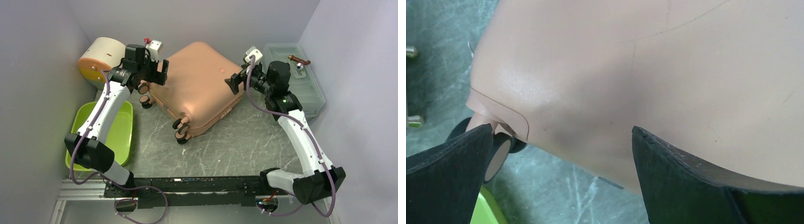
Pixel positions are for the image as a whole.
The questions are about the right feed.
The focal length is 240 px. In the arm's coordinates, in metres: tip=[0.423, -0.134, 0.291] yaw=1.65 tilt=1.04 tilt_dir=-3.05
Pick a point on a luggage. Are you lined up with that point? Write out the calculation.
Luggage: pixel (648, 50)
Going straight down, the gripper lands at: (564, 133)
Error right in the picture ≈ 0.067 m
Error up in the picture ≈ 0.067 m
Picture right, in the arm's axes = (cos(yaw), sin(yaw)) = (cos(1.65), sin(1.65)) = (-0.079, 0.997)
Picture up, in the arm's axes = (-sin(yaw), cos(yaw)) = (-0.997, -0.079)
Move = error right * picture right + error up * picture up = 0.067 * (-0.079, 0.997) + 0.067 * (-0.997, -0.079) = (-0.072, 0.062) m
Target = tip + move = (0.423, -0.134) + (-0.072, 0.062) = (0.351, -0.072) m
Length of the move = sqrt((-0.072)^2 + 0.062^2) = 0.095 m
Lined up (within 0.02 m)? 0.095 >= 0.02, so no
